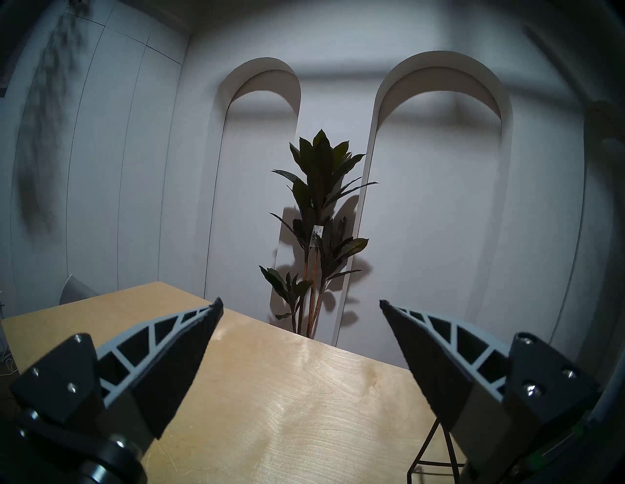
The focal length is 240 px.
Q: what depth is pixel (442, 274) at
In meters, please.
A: 1.45 m
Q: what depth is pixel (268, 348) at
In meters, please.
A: 0.61 m
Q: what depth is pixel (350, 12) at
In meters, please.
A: 1.34 m
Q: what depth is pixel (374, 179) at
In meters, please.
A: 1.57 m
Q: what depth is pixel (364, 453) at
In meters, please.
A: 0.34 m
